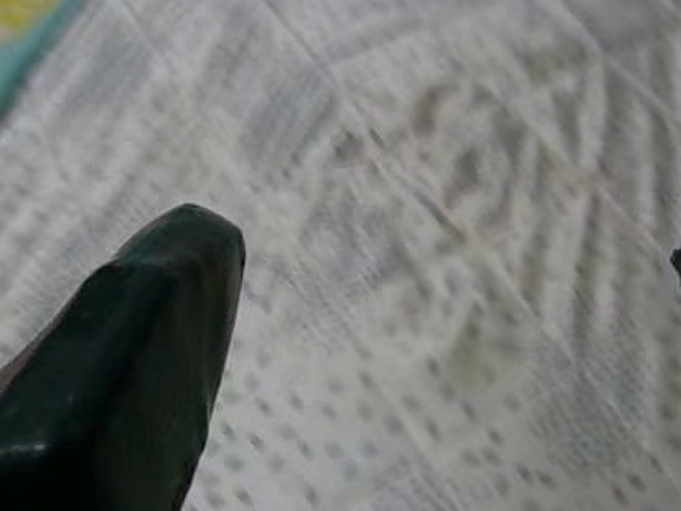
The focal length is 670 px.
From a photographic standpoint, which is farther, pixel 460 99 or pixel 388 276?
pixel 460 99

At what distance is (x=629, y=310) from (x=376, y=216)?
0.552ft

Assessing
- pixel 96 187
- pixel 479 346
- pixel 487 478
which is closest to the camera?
pixel 487 478

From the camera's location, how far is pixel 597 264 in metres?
0.411

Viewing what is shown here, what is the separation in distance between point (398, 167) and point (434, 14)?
0.172 m

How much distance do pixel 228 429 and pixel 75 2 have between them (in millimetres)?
388

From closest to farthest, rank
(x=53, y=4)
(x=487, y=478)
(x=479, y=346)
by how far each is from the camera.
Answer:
(x=487, y=478) → (x=479, y=346) → (x=53, y=4)

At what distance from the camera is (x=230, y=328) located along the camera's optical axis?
0.102 m

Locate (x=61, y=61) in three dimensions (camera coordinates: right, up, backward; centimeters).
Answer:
(-21.1, 14.8, -52.6)

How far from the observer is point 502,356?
38.2 centimetres

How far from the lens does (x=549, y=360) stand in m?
0.379

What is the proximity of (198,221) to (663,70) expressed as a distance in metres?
0.515

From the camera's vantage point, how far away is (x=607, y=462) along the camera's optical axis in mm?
347

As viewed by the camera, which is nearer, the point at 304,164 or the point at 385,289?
the point at 385,289

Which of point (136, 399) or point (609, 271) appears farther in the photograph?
point (609, 271)

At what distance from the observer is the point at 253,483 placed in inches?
13.88

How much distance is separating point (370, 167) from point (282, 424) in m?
0.184

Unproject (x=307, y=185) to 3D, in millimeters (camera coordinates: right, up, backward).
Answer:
(-21, 47, -454)

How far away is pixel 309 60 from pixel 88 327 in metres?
0.478

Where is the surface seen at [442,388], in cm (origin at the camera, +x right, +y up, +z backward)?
(5.8, -7.4, -37.3)

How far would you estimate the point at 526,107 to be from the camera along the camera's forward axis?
486mm

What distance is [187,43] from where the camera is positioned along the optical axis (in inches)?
21.03

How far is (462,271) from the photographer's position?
0.413 meters
